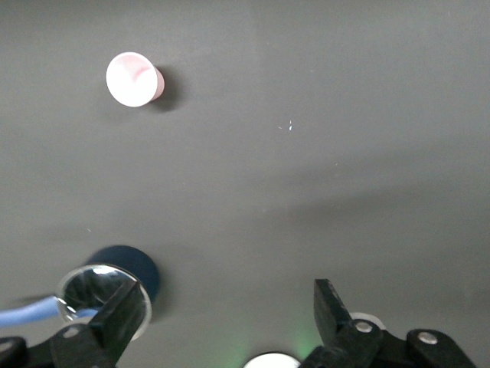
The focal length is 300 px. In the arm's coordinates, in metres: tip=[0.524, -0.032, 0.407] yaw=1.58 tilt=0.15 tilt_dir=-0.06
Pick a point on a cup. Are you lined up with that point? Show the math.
Cup: at (135, 82)
Where the gripper would land: (244, 168)
Gap right in the image ≈ -0.180 m
Gap up in the image ≈ 0.156 m
Image right, in the arm's axes = (cos(yaw), sin(yaw)) = (cos(1.58), sin(1.58)) = (-0.009, 1.000)
Image up, in the arm's axes = (-sin(yaw), cos(yaw)) = (-1.000, -0.009)
Move = gap right × image right + gap up × image up = -0.180 × (-0.009, 1.000) + 0.156 × (-1.000, -0.009) = (-0.154, -0.181) m
Target = tip + move = (0.524, -0.032) + (-0.154, -0.181) = (0.370, -0.213) m
Length of the move = √((-0.154)² + (-0.181)²) = 0.238 m
Lined up (within 0.02 m)? 0.238 ≥ 0.02, so no
